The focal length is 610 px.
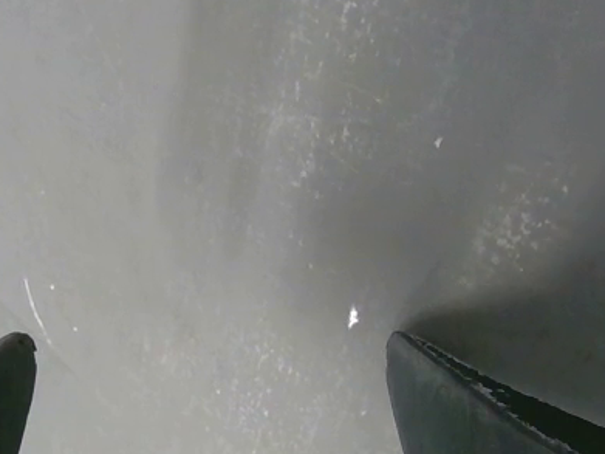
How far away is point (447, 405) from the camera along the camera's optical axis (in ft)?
0.376

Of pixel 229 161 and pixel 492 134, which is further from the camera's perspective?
pixel 229 161

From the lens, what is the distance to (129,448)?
0.260 metres

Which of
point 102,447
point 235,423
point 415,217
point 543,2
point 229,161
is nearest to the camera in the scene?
point 543,2

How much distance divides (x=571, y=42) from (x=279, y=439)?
0.458ft

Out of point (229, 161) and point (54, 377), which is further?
point (54, 377)

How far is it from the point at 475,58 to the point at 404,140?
22 mm

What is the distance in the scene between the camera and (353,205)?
5.88 inches

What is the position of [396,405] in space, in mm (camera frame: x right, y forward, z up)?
(22, 145, -42)

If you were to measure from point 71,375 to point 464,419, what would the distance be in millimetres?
218

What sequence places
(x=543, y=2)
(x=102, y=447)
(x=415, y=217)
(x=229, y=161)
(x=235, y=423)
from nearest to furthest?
1. (x=543, y=2)
2. (x=415, y=217)
3. (x=229, y=161)
4. (x=235, y=423)
5. (x=102, y=447)

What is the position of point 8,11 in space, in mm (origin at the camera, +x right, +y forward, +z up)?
(-106, 212, 78)

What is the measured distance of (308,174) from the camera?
0.507 feet

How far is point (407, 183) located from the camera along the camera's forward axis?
13.9cm

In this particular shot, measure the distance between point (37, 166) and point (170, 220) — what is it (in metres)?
0.078

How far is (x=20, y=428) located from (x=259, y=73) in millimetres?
102

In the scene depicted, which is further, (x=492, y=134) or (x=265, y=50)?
(x=265, y=50)

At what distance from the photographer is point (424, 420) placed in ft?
0.415

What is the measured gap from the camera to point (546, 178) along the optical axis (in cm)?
12.2

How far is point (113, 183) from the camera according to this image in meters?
0.205

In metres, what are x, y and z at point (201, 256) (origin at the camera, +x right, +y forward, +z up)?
(-0.032, 0.189, -0.009)

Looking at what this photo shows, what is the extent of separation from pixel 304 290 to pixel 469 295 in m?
0.046

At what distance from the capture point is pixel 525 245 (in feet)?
0.420
